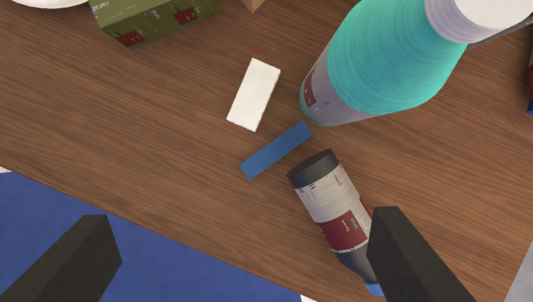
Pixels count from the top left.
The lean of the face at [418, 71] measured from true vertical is 25 degrees.
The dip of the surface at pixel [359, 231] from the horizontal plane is 8 degrees.
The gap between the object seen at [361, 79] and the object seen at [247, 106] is 2.6 centimetres.
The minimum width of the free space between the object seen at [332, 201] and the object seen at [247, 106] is 5.5 centimetres.
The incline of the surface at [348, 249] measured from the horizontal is 30 degrees.
